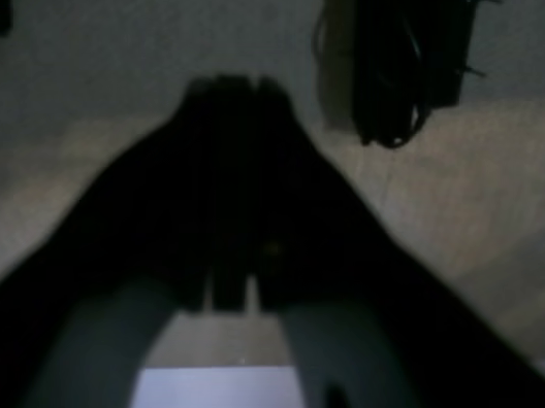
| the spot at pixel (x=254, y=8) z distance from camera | 61.3 cm |
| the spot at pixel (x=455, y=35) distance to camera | 52.2 cm |
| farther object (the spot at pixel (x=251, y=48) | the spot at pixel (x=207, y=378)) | the spot at pixel (x=207, y=378) |
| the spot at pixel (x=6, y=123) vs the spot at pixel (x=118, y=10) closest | the spot at pixel (x=118, y=10) |
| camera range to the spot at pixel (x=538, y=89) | 71.7 cm |
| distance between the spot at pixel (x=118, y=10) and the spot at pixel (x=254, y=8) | 15.5 cm |
